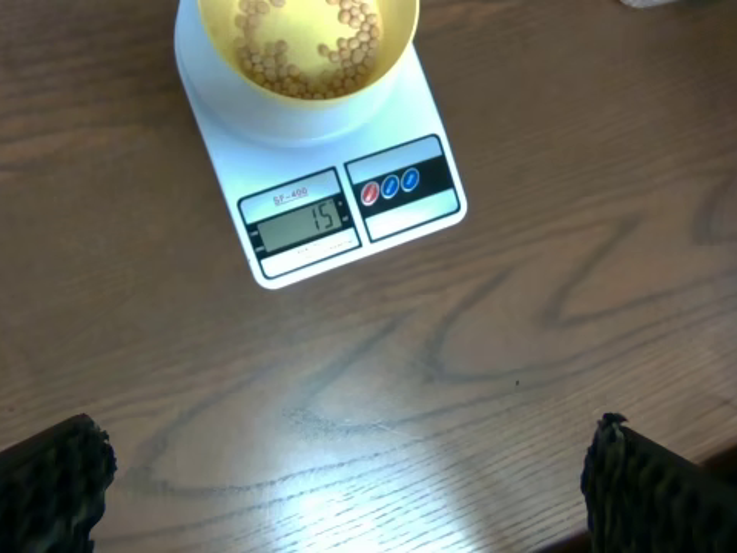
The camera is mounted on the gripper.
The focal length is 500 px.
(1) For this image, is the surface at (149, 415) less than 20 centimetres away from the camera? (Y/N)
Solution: N
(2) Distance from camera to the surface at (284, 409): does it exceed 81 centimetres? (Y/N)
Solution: N
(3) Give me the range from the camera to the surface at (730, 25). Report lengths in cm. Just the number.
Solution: 39.9
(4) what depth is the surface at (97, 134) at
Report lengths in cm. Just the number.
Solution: 32.4
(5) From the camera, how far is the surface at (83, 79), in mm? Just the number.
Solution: 324
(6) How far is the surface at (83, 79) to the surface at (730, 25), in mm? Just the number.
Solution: 485
